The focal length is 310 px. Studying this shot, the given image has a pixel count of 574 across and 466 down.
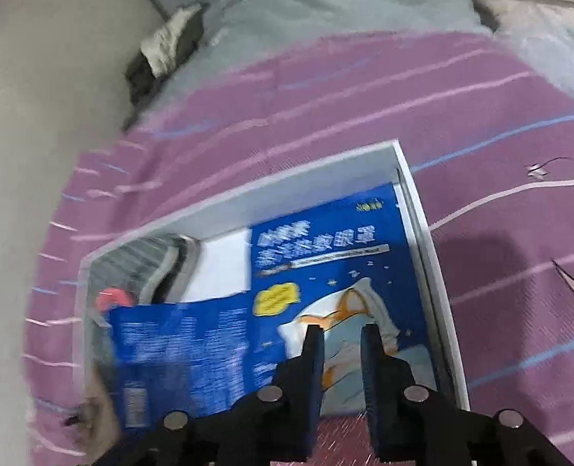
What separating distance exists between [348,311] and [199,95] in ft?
0.875

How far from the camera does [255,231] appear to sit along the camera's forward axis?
0.659 ft

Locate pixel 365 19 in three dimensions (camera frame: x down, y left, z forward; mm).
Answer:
(-311, -96, 361)

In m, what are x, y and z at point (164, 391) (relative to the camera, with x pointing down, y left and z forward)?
(0.102, 0.086, 0.177)

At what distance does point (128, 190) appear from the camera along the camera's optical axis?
0.268m

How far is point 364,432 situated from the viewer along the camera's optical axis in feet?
0.364

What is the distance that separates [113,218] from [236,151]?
141 mm

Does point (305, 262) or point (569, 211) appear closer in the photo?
point (569, 211)

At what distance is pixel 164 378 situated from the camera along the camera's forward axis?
7.09 inches

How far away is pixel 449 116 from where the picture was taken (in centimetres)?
15.6

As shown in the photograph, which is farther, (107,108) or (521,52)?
(107,108)

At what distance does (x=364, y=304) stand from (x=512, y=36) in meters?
0.307

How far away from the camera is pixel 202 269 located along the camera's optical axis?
0.693 feet

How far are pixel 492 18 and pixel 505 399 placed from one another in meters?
0.524

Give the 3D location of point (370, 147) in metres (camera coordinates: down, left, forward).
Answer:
(-0.044, -0.041, 0.150)

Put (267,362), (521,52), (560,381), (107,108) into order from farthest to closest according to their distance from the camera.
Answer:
(107,108) → (521,52) → (267,362) → (560,381)

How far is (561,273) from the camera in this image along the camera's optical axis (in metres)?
0.098

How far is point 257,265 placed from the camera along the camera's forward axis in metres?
0.187

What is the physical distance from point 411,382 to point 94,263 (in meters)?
0.235

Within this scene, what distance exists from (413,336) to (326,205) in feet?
0.301

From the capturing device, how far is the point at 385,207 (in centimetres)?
16.7

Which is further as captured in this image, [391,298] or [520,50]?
[520,50]

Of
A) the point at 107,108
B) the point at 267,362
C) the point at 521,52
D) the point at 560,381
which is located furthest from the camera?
the point at 107,108
